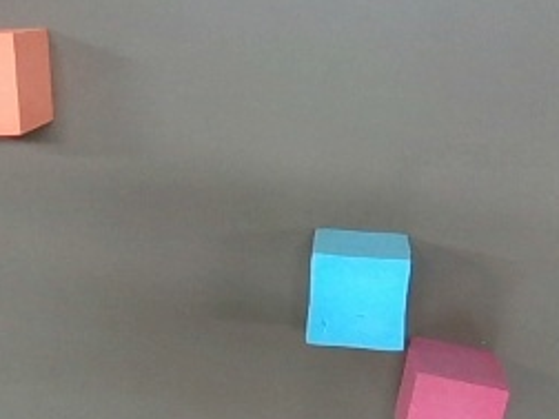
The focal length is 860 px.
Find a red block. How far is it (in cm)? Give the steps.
Location: (451, 404)
Edge pixels: (399, 395), (505, 417)
Size in pixels = √((505 - 399)² + (417 - 395)²) = 108 px
Physical size ≈ 6.7 cm
Depth = focal length × physical size / size in pixels = 860 × 6.7 / 108 = 53.4 cm
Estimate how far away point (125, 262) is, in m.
0.59
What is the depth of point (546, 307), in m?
0.58
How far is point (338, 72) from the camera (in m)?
0.56
